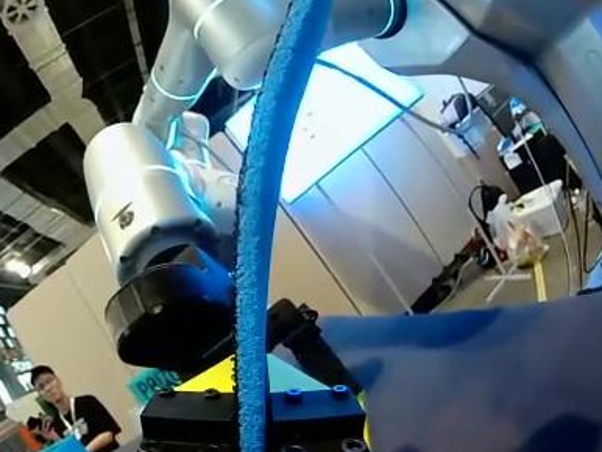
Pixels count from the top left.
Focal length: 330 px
(1) Distance of the insole seen at 267,206 from camera < 5 centimetres?
Solution: no
(2) How far from the camera would you say the spot at 36,328 is?
Solution: 184.5 centimetres
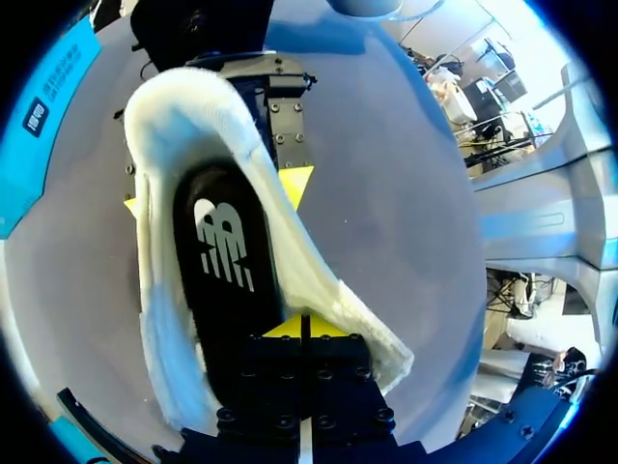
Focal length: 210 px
(3) Distance of the black insole seen at 226,261 from camera < 24 centimetres?
Solution: yes
(4) How far from the camera would you say the spot at 450,184 is?
Solution: 22.4 centimetres
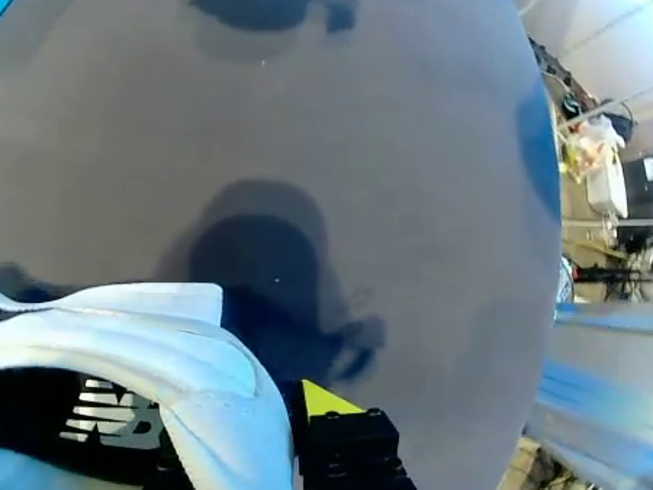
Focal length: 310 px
(5) Distance of the spot at 31,238 from camera < 23 centimetres?
Solution: yes
(6) How far from the camera would you say the spot at 330,255 is?
Solution: 17.3 centimetres
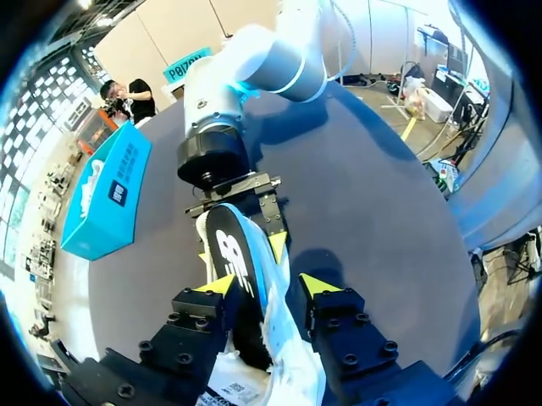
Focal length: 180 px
(7) Distance of the spot at 119,246 from camera < 26 centimetres?
Solution: no
(8) How far from the camera would you say the spot at 153,138 is?
Solution: 53.1 centimetres
